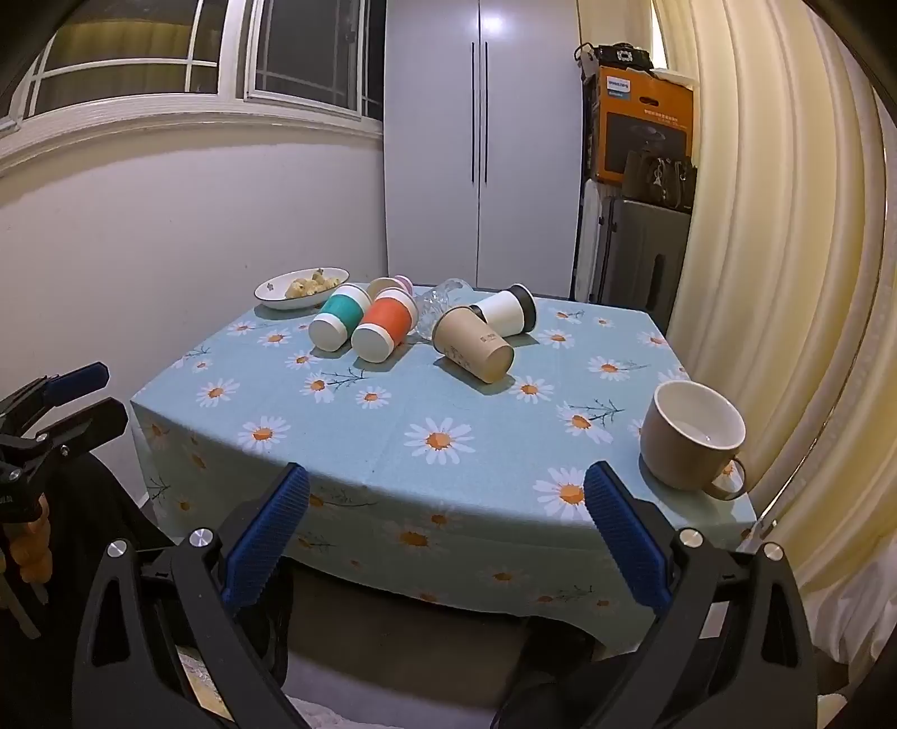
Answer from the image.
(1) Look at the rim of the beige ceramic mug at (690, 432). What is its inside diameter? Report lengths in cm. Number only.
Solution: 9.3
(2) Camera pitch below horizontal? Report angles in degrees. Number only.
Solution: 31
